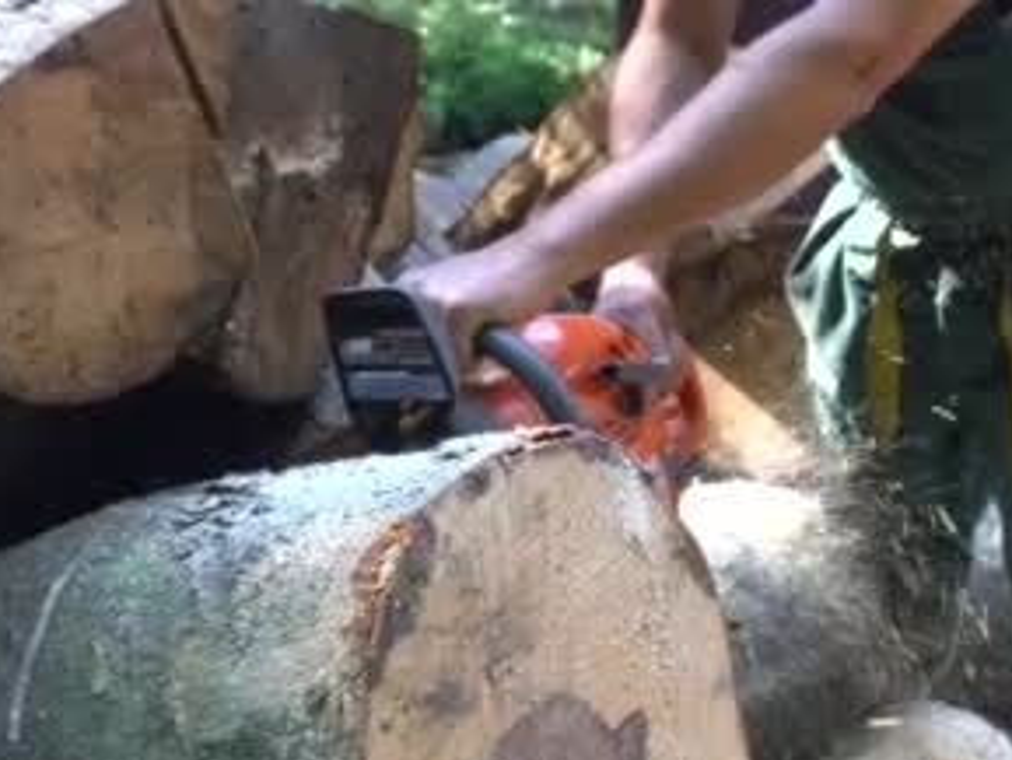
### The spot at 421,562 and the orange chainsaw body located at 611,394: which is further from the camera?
orange chainsaw body located at 611,394

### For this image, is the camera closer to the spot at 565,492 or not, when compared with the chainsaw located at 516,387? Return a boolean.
True

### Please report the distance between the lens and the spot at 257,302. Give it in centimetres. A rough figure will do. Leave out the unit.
358

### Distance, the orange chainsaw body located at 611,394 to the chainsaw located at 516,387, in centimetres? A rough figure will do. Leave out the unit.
42

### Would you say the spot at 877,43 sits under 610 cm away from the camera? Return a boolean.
True

